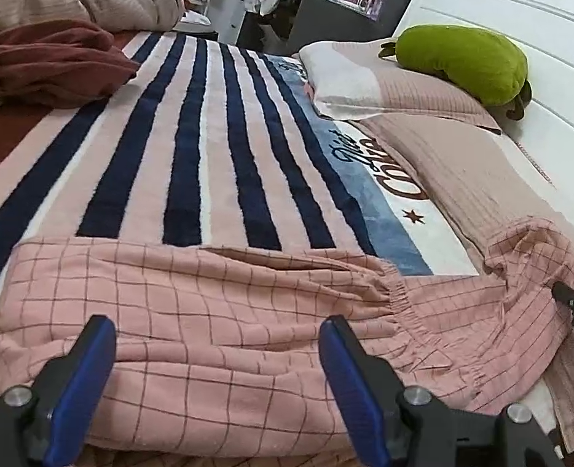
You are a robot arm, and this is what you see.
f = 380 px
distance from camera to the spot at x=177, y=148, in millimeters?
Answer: 425 mm
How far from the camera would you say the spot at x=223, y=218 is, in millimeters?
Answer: 340 mm
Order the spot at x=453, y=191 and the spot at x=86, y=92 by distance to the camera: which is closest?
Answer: the spot at x=86, y=92
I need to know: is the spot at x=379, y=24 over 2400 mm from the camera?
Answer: no
